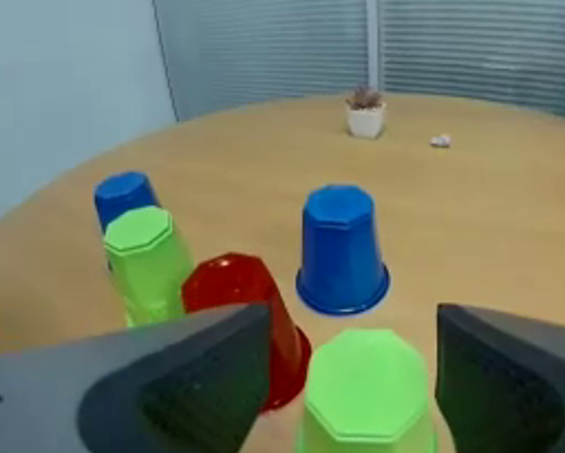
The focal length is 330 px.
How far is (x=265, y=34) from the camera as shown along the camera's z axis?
1.076m

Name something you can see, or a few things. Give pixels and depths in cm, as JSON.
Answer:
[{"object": "red cup", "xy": [232, 279], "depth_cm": 17.6}, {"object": "green cup", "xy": [365, 418], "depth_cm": 11.0}, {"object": "blue cup", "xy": [343, 248], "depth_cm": 21.7}]

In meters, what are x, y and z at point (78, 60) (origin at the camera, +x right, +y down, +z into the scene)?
(-0.959, -0.688, 1.309)

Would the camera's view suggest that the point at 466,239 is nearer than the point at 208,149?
Yes

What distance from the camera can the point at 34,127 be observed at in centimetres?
133.9

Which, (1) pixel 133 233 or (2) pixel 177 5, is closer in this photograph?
(1) pixel 133 233

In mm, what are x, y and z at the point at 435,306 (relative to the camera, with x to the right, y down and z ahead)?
(109, 62, 232)

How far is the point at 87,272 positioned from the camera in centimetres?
31.9

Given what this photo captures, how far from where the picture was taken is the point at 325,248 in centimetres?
22.1

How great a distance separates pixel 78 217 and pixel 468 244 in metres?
0.442

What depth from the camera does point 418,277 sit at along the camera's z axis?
10.13 inches

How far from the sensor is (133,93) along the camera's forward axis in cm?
151.4

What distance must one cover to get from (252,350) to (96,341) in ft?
0.155

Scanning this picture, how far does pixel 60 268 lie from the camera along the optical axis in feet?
1.079

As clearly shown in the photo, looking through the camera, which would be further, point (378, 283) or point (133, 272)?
point (378, 283)

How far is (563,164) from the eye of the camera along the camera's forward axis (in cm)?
34.0

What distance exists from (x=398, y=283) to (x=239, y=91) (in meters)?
1.241

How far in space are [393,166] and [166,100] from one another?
1.523 metres
